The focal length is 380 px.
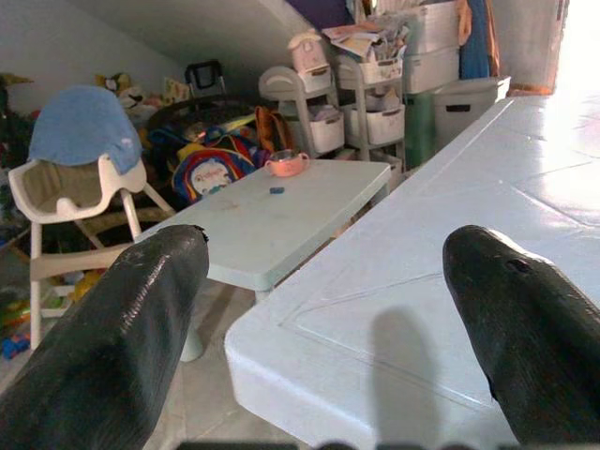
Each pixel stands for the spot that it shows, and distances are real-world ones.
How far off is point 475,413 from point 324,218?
0.82 m

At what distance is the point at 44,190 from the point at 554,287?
151.5cm

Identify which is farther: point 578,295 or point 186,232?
point 186,232

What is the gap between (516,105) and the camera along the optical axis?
26.58 inches

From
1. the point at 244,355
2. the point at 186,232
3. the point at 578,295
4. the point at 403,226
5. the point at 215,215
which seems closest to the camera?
the point at 578,295

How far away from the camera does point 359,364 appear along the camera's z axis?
184 mm

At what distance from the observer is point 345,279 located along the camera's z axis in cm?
25.2

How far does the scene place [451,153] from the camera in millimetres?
479

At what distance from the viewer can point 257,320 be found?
9.03 inches

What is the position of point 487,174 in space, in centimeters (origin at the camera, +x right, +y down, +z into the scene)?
(19.1, -5.1, 39.3)

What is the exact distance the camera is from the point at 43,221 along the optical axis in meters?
1.22

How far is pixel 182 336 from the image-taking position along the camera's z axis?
0.09m

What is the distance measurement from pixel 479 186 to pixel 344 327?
0.777ft

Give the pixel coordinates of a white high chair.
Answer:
(69,183)

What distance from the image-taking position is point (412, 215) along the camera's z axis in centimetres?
32.9

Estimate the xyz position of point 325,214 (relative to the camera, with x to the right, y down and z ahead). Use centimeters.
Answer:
(5.9, -2.6, 99.5)

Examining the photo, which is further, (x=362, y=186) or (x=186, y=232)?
(x=362, y=186)

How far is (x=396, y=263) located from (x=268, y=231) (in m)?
0.71
